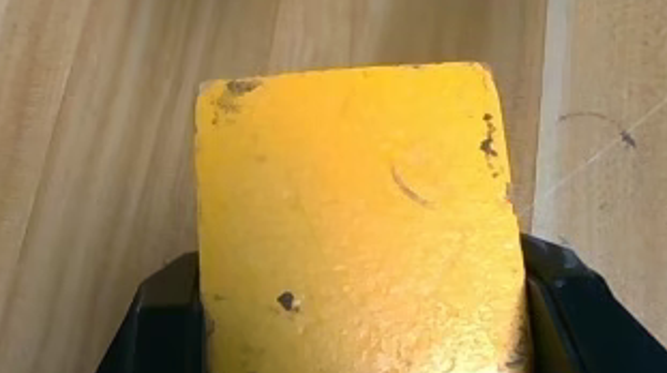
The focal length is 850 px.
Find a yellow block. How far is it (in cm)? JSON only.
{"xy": [357, 224], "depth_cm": 11.5}
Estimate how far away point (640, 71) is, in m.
0.252
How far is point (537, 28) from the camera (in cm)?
25.5
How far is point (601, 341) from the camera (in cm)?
10.0
